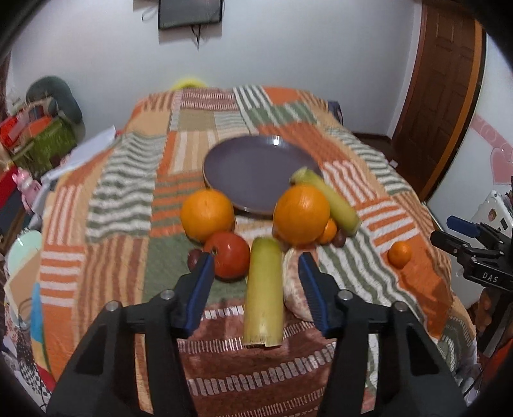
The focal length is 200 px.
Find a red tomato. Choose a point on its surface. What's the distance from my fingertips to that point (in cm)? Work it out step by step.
Where the fingertips would meet: pixel (257, 258), depth ≈ 13.1 cm
Red tomato: pixel (229, 253), depth ≈ 18.2 cm
Ahead = object depth - fingertip depth = 18.2 - 13.1 = 5.1 cm
Right of the fingertips ≈ -2.6 cm
Down from the fingertips ≈ 0.9 cm
Straight-line distance = √(ahead² + right² + down²) = √(5.1² + (-2.6)² + 0.9²) = 5.8 cm
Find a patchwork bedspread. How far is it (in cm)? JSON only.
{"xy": [122, 180], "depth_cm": 27.4}
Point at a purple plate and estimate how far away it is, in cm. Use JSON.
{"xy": [253, 168], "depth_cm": 32.7}
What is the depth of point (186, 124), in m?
0.452
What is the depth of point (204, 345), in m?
0.136
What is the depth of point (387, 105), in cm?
156.0
